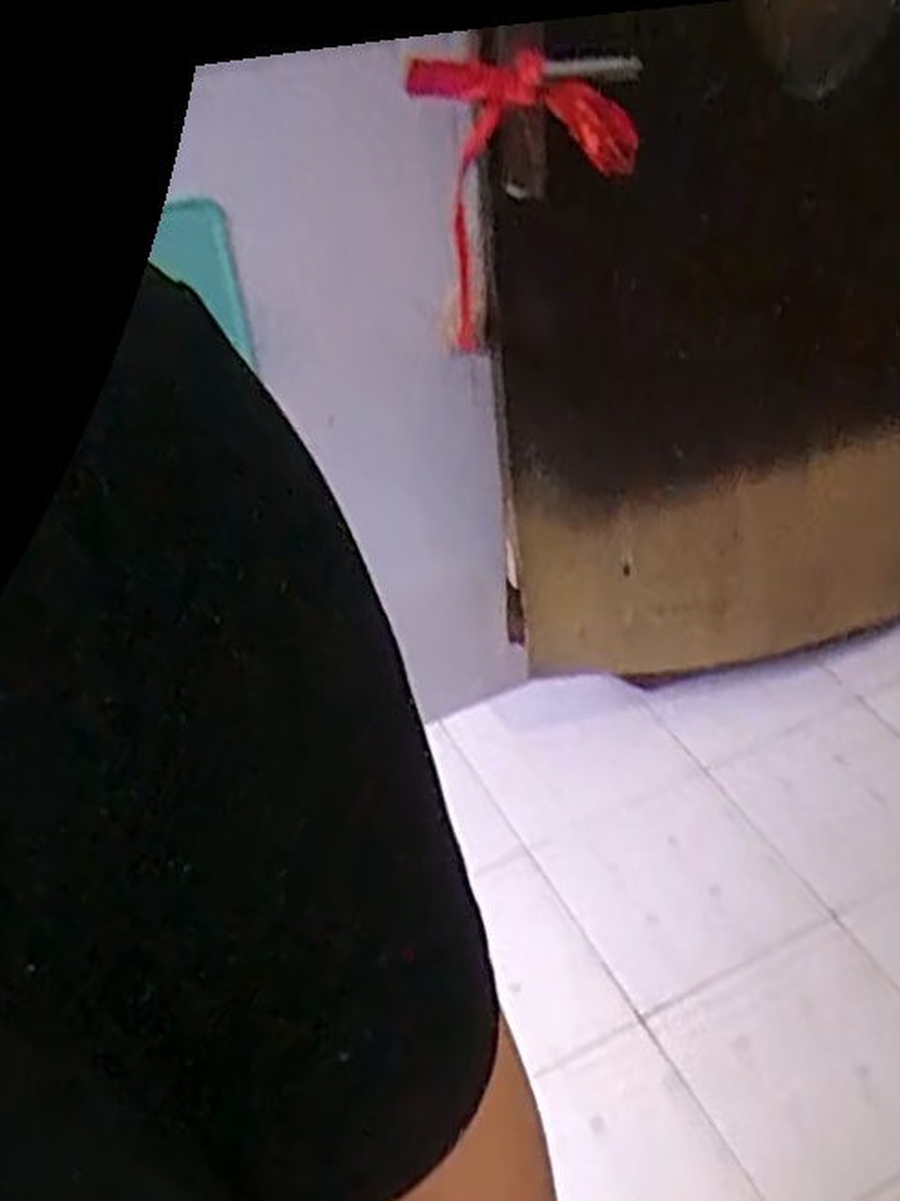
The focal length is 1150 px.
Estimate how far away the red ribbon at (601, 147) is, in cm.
126.9
